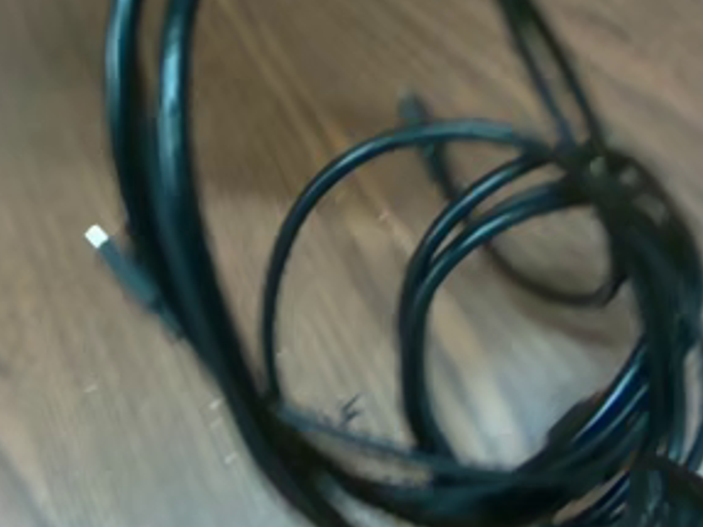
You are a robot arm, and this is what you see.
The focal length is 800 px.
Input: Is pixel (64, 430) more distant from the camera than 58 cm?
Output: No
Input: distance from camera to pixel (361, 106)? A rough figure will do.
Output: 33 cm
Input: Could you work out the distance between pixel (64, 430) and pixel (314, 337)? A rough figure will do.
Output: 10 cm
Input: From where this photo was taken, how far away is pixel (701, 111)? A rough figure will do.
Output: 31 cm
Input: What distance separates pixel (109, 447) from the camera? A rough figure will do.
Output: 29 cm
Input: How far away does pixel (535, 69) sit from the point where this was shot? A rough figure will do.
Output: 31 cm
